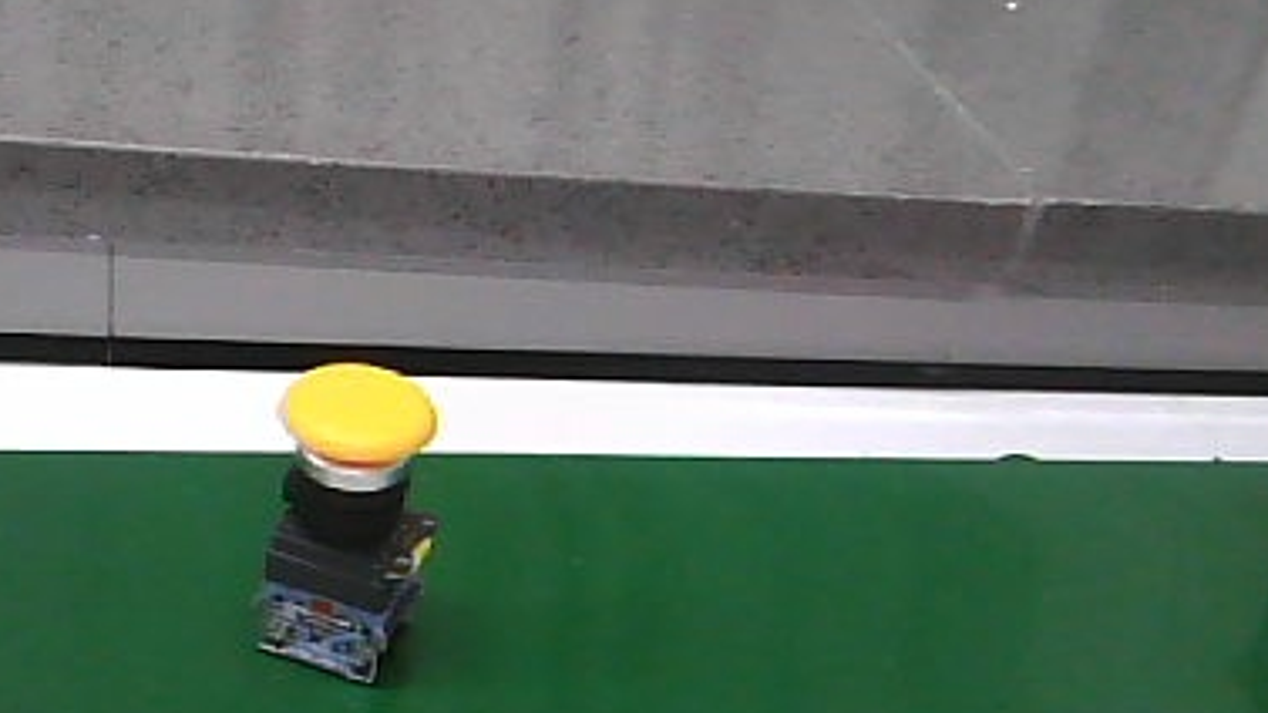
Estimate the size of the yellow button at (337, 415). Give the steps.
True size ~ 3.7 cm
Opposite edges: (284, 415), (435, 415)
Apparent size = 435 - 284 = 151 px
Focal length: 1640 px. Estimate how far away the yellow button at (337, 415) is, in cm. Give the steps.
Distance = focal length * true size / apparent size = 1640 * 3.7 / 151 = 40.2 cm
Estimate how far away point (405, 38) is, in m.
0.741
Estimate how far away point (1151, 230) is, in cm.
70.1
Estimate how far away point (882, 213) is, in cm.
67.4
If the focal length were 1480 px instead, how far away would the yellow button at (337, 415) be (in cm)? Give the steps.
Distance = focal length * true size / apparent size = 1480 * 3.7 / 151 = 36.3 cm
